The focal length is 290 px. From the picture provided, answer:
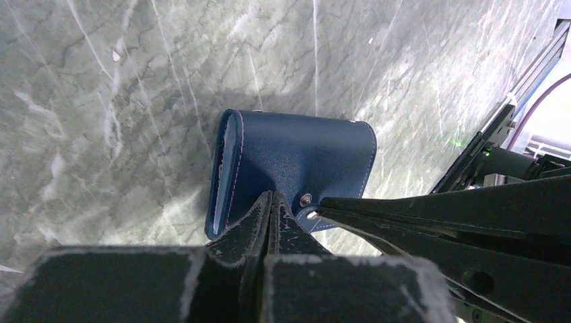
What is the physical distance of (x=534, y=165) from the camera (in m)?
0.373

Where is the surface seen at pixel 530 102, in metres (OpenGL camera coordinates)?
(0.439, 0.108, -0.512)

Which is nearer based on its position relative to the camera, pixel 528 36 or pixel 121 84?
pixel 121 84

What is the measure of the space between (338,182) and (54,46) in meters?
0.145

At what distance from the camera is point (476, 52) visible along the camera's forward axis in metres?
0.295

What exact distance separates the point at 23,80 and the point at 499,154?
0.488 meters

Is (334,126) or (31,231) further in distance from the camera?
(334,126)

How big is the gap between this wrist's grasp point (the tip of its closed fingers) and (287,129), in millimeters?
35

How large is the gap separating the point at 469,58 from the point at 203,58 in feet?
0.936

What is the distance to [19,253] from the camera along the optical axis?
0.362ft

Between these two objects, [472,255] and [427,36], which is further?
[427,36]

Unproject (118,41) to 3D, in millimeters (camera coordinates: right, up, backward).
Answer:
(-60, 44, -104)

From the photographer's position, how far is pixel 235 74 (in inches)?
5.41

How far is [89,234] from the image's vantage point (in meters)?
0.124

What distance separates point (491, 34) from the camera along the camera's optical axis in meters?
0.301

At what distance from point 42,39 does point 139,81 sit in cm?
3.1

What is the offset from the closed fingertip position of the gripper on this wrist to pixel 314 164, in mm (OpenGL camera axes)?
(22, 17, -11)

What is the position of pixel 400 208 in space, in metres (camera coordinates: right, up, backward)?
(0.052, -0.020, -0.130)

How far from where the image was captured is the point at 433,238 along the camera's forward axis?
0.383 feet

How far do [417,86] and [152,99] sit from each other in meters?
0.215

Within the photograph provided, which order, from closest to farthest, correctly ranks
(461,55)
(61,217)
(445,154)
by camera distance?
(61,217)
(461,55)
(445,154)

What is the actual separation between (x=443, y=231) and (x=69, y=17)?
156mm

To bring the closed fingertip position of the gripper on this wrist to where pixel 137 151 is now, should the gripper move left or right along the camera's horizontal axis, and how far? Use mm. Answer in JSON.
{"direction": "left", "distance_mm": 56}

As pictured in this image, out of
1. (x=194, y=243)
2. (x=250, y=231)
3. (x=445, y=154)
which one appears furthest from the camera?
(x=445, y=154)

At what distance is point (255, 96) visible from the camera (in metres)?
0.149

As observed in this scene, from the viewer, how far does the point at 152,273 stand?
1.27 inches

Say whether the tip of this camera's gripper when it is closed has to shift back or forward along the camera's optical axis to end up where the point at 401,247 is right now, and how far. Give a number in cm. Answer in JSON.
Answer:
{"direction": "back", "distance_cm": 2.6}
